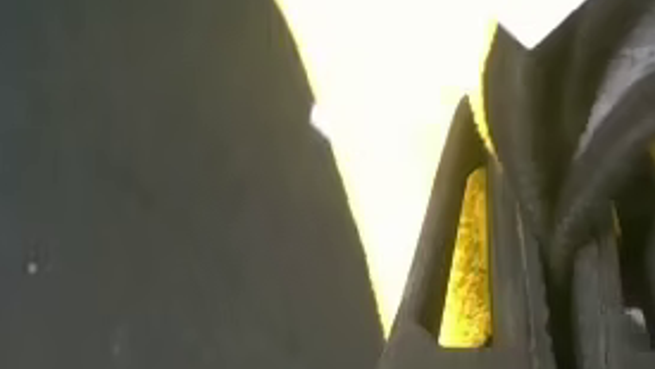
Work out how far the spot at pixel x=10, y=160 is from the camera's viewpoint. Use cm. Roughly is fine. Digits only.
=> 32
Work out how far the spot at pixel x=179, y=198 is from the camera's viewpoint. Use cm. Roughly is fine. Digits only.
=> 29
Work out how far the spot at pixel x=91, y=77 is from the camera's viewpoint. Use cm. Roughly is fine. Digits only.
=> 30
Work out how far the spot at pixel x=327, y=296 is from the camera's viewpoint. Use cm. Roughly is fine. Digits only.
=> 27
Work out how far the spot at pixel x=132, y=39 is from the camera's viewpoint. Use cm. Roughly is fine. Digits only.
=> 29
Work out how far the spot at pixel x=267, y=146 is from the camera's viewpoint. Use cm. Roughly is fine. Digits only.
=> 27
